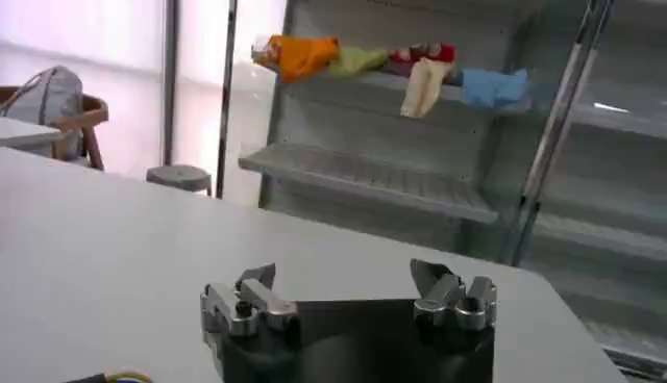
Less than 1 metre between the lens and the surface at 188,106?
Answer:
nope
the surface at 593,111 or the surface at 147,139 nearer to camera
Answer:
Looks like the surface at 593,111.
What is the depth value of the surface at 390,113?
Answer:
It's roughly 1.43 metres from the lens.
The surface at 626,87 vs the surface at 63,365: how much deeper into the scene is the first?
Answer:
by 0.95 metres
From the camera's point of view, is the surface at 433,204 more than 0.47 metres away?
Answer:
yep
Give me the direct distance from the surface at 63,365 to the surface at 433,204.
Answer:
Around 1.03 metres, point to point.
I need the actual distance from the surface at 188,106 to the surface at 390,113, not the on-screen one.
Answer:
Around 1.11 metres, point to point.
